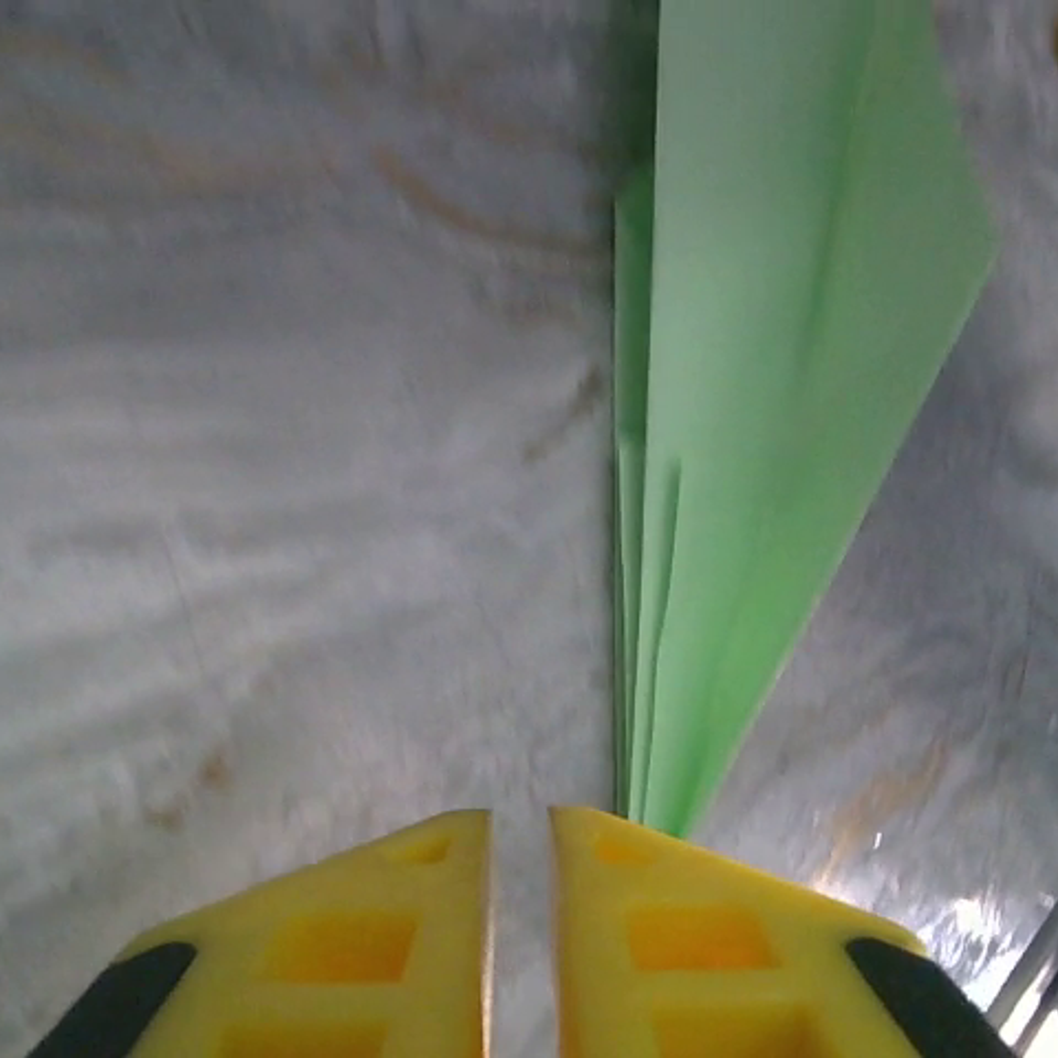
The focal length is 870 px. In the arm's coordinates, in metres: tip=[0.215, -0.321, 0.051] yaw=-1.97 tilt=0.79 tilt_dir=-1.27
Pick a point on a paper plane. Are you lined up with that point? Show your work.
Paper plane: pixel (781, 331)
Going straight down, the gripper lands at: (357, 785)
Error right in the picture: about 0.089 m
Error up in the picture: about 0.077 m
Picture right, in the arm's axes = (cos(yaw), sin(yaw)) = (cos(-1.97), sin(-1.97)) = (-0.389, -0.921)
Picture up, in the arm's axes = (-sin(yaw), cos(yaw)) = (0.921, -0.389)
Move = error right * picture right + error up * picture up = 0.089 * (-0.389, -0.921) + 0.077 * (0.921, -0.389) = (0.036, -0.112) m
Target = tip + move = (0.215, -0.321) + (0.036, -0.112) = (0.251, -0.433) m
Length of the move = sqrt(0.036^2 + (-0.112)^2) = 0.118 m
Lined up (within 0.02 m)? 0.118 >= 0.02, so no
